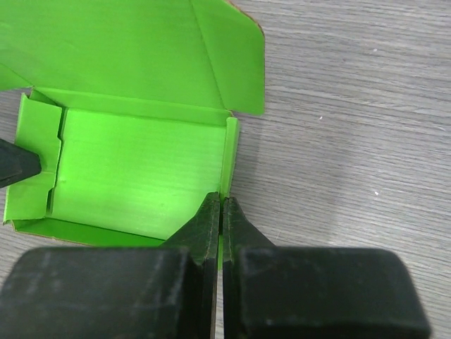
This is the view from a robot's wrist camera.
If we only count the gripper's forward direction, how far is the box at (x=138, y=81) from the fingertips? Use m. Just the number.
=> 0.030
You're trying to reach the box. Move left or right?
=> left
